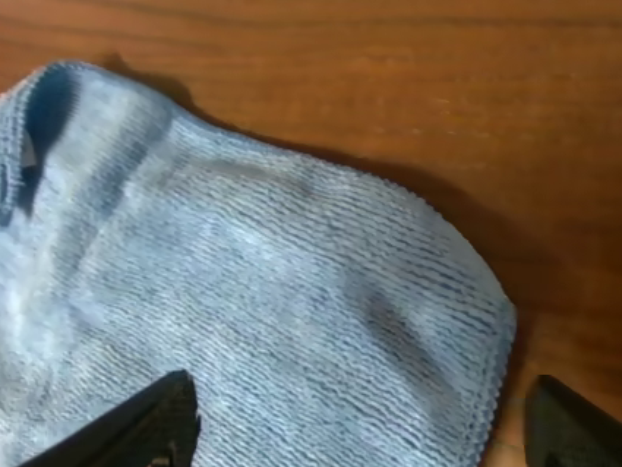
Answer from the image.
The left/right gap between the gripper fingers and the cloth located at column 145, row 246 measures 7.4 centimeters to the left.
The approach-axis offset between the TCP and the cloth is 7.7 centimeters.
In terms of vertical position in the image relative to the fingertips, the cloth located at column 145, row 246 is further up.
